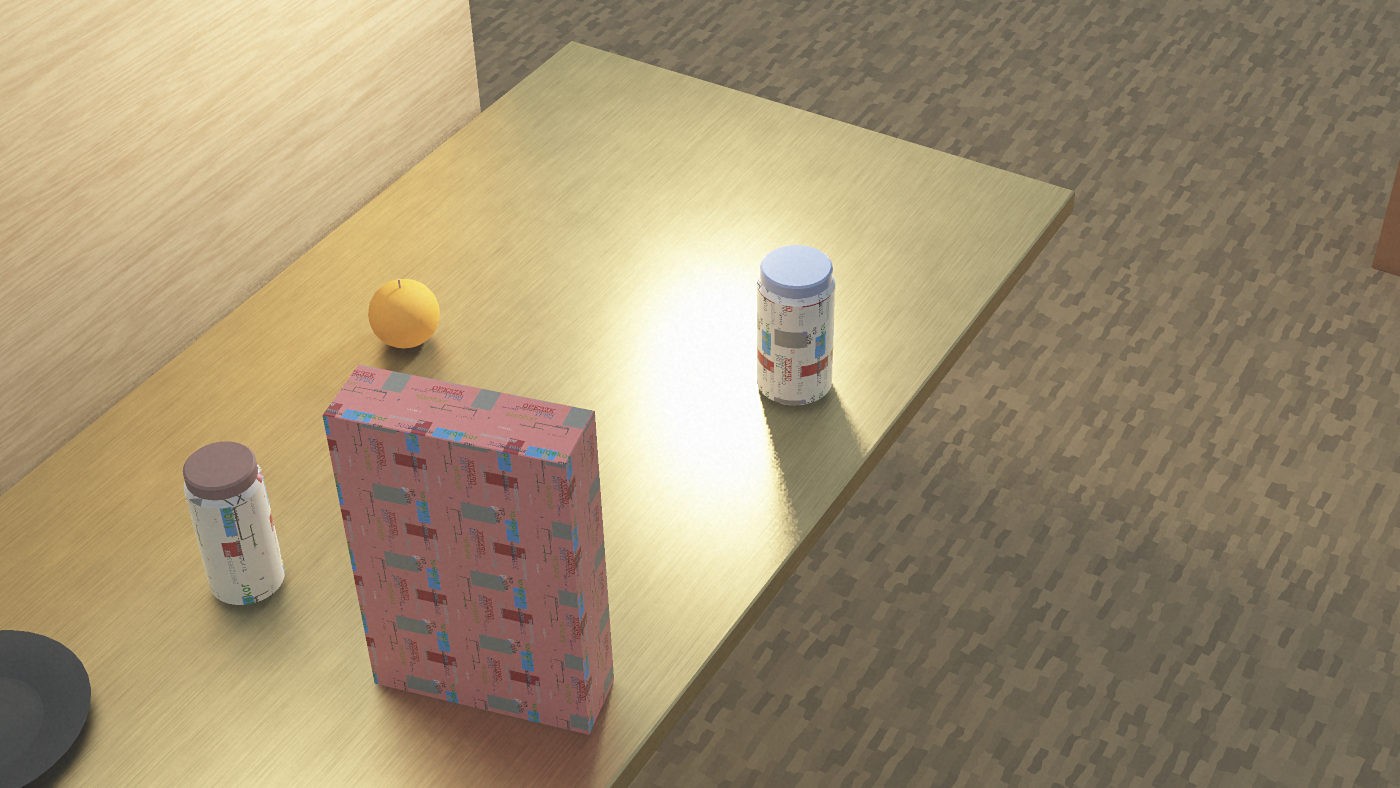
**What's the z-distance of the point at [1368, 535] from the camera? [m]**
The point at [1368, 535] sits about 2.93 meters away.

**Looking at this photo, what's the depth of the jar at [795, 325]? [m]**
About 1.77 meters from the camera.

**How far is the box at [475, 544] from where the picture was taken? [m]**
Depth: 1.43 meters.

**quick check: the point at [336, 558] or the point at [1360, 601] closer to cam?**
The point at [336, 558] sits closer.

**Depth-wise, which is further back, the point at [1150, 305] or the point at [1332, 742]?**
I think the point at [1150, 305].

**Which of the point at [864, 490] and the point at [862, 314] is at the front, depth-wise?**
The point at [862, 314], by the look of it.

